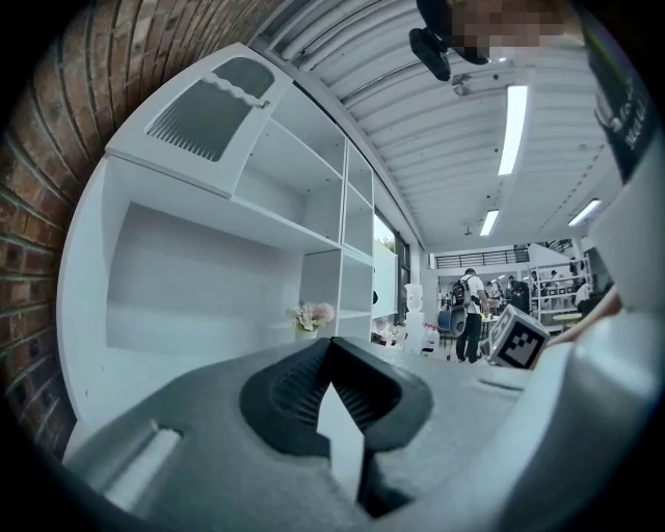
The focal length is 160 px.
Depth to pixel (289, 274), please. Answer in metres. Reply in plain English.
That's 0.79 m.
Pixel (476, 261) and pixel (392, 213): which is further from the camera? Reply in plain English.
Pixel (476, 261), I'd say.
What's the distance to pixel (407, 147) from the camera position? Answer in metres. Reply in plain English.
Roughly 1.61 m.
